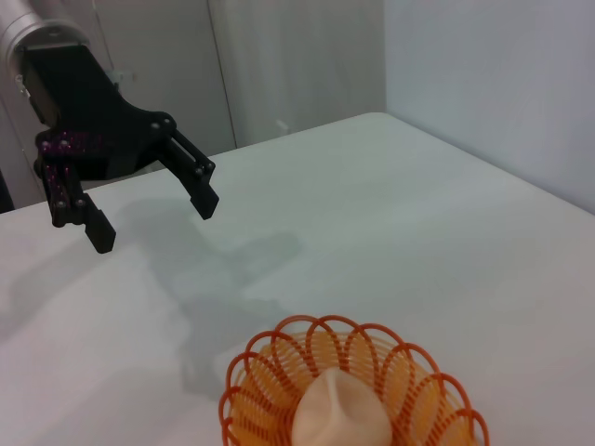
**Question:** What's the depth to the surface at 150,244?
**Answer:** 60.3 cm

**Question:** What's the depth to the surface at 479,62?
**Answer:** 65.7 cm

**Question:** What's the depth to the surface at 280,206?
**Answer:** 65.2 cm

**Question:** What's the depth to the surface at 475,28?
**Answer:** 64.5 cm

